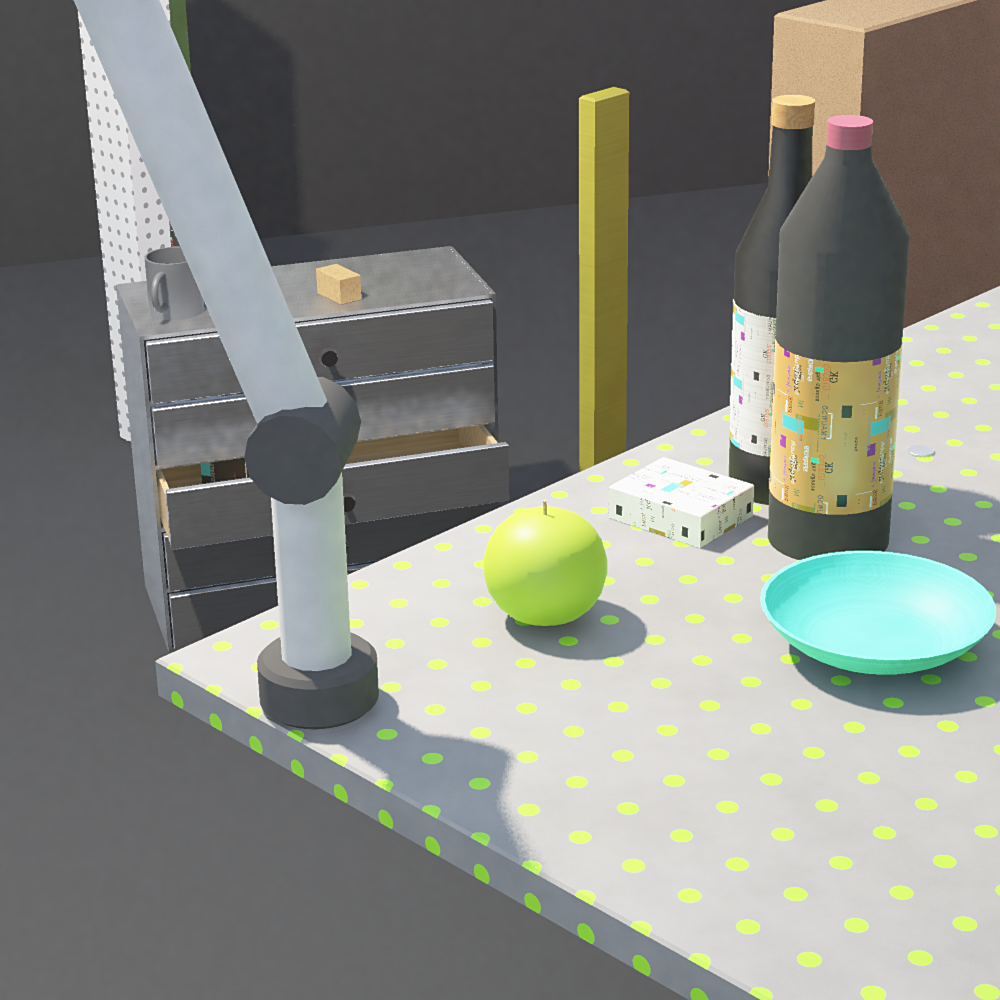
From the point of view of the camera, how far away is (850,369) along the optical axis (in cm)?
147.5

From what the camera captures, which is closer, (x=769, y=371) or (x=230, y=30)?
(x=769, y=371)

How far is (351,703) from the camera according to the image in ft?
4.408

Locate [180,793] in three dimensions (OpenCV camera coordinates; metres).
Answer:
(-0.422, 0.388, 2.855)

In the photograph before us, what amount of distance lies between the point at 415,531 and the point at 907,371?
57.10 inches

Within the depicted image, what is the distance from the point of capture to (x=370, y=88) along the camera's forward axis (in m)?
4.900

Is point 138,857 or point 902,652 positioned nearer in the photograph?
point 902,652

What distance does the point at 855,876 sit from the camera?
119.5cm

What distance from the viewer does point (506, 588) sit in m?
1.431

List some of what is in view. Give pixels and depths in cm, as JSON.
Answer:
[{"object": "coin", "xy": [920, 451], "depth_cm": 171.1}, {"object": "bowl", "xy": [877, 611], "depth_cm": 146.6}]

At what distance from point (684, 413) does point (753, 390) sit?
7.870ft

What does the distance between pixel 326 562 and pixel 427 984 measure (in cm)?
127.8

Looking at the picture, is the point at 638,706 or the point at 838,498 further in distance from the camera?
the point at 838,498

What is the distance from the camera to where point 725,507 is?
1578mm

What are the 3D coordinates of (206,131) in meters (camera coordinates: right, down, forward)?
(-0.166, -0.208, 1.219)

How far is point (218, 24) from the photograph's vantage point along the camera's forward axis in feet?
15.546

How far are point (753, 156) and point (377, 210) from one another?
37.19 inches

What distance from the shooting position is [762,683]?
138.9 cm
